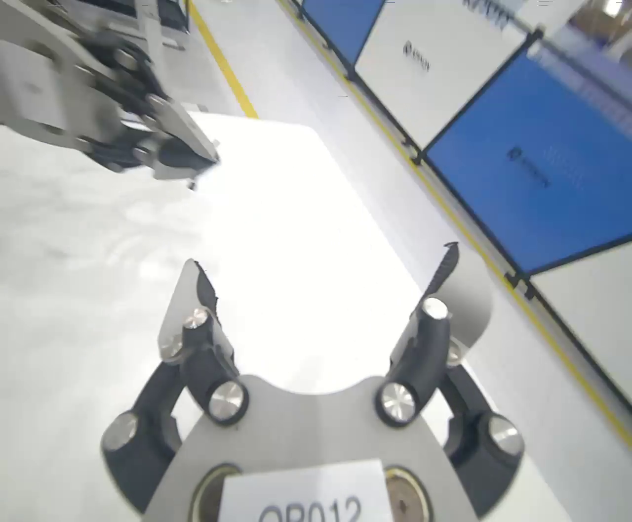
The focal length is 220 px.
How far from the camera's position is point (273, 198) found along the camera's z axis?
40.6 centimetres

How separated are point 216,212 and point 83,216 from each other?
14.8 centimetres

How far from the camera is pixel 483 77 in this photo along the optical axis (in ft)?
4.664

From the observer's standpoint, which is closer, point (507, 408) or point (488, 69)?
point (507, 408)

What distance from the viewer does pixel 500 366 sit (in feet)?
3.839

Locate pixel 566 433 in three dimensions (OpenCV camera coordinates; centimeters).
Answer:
(123.0, 98.6, 114.1)

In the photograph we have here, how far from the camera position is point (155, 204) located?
0.316m

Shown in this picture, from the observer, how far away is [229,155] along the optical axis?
0.407 meters

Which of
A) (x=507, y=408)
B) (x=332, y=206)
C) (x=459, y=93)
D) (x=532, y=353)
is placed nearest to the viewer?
(x=332, y=206)

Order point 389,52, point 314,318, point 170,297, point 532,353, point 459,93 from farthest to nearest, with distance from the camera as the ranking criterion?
point 389,52
point 459,93
point 532,353
point 314,318
point 170,297

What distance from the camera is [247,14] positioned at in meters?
1.981

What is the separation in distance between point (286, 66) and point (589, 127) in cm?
205.5

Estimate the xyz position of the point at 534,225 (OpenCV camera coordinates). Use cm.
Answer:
(130.2, -12.1, 140.3)

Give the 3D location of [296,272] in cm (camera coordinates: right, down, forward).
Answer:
(-5.7, 4.6, 36.0)

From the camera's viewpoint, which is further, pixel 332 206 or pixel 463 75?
pixel 463 75

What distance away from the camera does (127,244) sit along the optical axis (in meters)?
0.281

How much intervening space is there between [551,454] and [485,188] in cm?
150.7

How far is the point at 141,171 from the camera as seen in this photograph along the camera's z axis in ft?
1.074

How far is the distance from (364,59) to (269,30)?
905 mm

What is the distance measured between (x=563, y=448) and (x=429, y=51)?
99.81 inches

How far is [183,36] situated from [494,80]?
82.14 inches

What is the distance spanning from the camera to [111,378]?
0.224 metres

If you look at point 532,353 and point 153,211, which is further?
point 532,353
